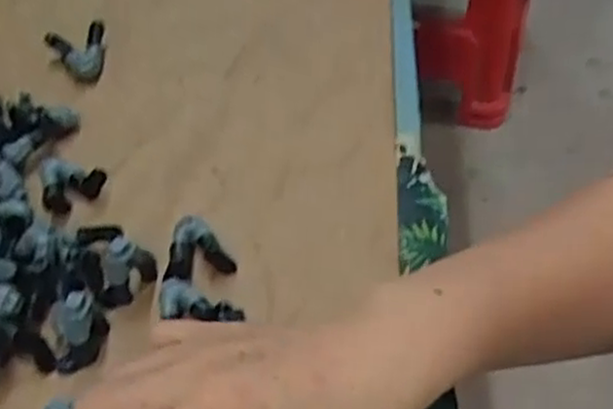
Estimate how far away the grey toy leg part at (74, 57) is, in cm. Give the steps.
Edge pixels: (92, 21), (92, 84)
Actual size ≈ 4.2 cm
Apparent size = 84 - 21 = 63 px
Focal length ≈ 760 px
Distance from the camera = focal length * actual size / apparent size = 760 * 4.2 / 63 = 50.7 cm
